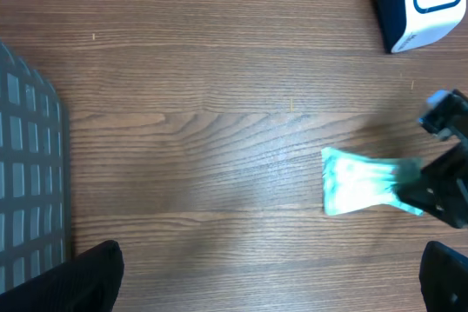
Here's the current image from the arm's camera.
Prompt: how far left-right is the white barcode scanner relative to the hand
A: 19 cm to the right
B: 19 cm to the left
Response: A: 19 cm to the right

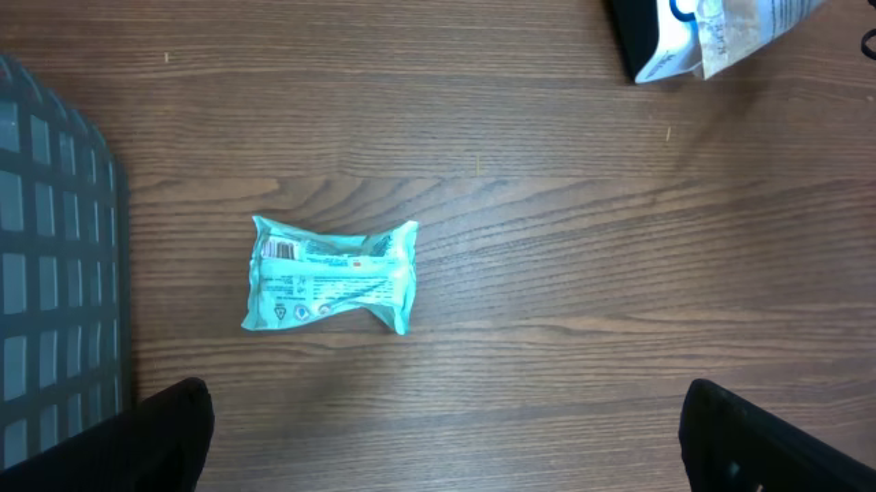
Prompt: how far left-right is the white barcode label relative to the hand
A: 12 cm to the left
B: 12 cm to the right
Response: A: 12 cm to the left

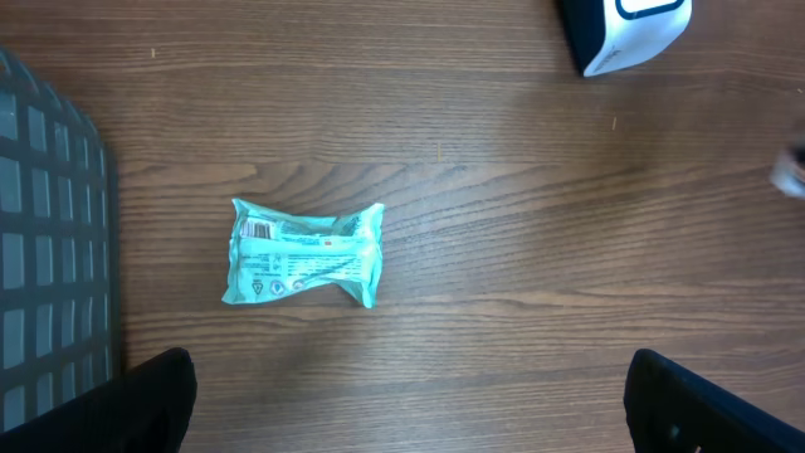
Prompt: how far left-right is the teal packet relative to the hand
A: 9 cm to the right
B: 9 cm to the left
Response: B: 9 cm to the left

